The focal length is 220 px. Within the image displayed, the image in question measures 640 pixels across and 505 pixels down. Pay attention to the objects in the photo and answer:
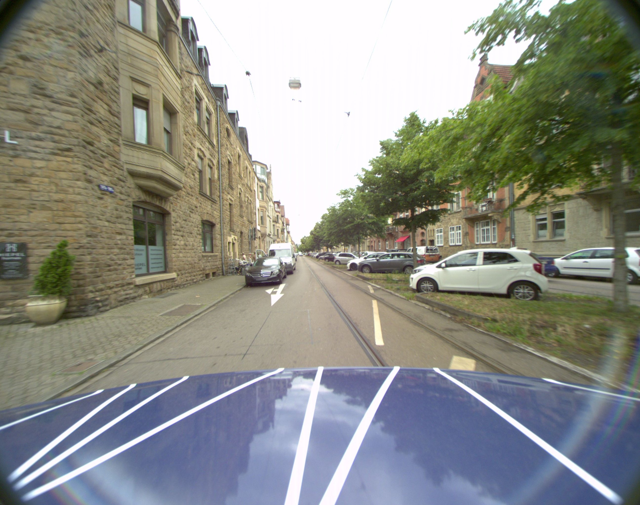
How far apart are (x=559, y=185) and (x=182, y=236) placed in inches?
507

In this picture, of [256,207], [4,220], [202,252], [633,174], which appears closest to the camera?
[633,174]

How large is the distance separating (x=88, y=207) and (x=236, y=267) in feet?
42.4

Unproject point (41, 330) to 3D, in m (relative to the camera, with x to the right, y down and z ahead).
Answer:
(-6.07, 1.63, 4.87)

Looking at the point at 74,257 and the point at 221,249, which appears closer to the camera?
the point at 74,257

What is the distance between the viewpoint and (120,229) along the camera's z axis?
6746 millimetres

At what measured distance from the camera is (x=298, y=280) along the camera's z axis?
45.6 feet

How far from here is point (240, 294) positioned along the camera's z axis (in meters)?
10.1

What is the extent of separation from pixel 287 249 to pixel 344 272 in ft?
16.1

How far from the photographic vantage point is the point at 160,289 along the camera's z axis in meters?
8.52

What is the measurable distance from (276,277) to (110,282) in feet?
20.4

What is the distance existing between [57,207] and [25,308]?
2.33 metres

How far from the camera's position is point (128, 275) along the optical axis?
702 centimetres

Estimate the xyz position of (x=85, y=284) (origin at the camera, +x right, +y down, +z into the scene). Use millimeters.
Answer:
(-5884, 725, 5598)

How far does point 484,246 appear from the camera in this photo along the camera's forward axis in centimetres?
2007

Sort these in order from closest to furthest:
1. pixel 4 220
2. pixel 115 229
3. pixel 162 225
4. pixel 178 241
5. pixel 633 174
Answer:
pixel 633 174, pixel 4 220, pixel 115 229, pixel 162 225, pixel 178 241

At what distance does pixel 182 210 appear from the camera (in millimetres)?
10431

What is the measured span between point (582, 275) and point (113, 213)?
713 inches

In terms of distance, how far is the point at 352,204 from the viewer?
62.7 feet

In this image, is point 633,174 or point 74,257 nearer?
point 633,174

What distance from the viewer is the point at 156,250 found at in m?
8.95

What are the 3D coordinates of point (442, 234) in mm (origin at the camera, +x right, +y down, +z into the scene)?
(14147, -2374, 26148)

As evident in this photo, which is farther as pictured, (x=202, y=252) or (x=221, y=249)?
(x=221, y=249)
